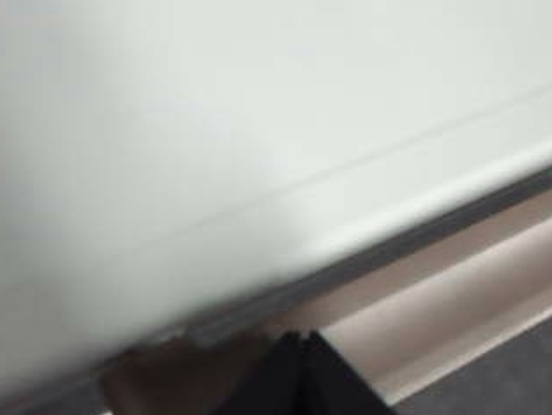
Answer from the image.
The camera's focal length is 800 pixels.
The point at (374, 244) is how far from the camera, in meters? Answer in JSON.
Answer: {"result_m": 0.14}
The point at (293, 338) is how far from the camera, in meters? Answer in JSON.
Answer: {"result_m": 0.13}
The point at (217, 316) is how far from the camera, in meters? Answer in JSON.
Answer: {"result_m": 0.13}
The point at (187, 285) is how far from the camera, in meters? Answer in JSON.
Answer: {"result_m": 0.12}
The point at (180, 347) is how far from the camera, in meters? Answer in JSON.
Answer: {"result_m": 0.13}
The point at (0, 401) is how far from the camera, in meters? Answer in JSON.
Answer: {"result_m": 0.12}
